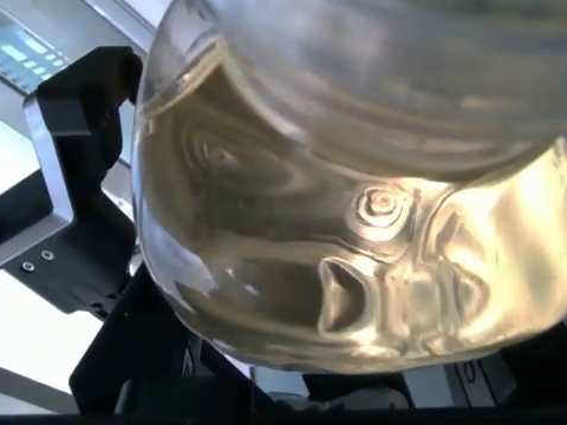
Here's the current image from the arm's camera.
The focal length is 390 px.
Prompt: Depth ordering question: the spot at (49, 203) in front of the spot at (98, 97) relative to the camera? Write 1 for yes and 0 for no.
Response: 0

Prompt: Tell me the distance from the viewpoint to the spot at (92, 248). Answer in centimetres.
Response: Around 27.0 cm.

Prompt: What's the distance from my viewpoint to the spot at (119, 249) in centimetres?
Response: About 28.4 cm from the camera.

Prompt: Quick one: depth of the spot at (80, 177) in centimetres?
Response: Roughly 23.7 cm from the viewpoint.

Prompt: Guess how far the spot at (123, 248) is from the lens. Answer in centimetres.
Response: Roughly 28.6 cm from the viewpoint.

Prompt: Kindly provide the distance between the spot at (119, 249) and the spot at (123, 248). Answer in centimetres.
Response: Just about 0.3 cm.

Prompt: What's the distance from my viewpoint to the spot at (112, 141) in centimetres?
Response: 23.9 cm.

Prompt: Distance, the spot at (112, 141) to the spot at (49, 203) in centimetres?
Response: Estimated: 6.2 cm.

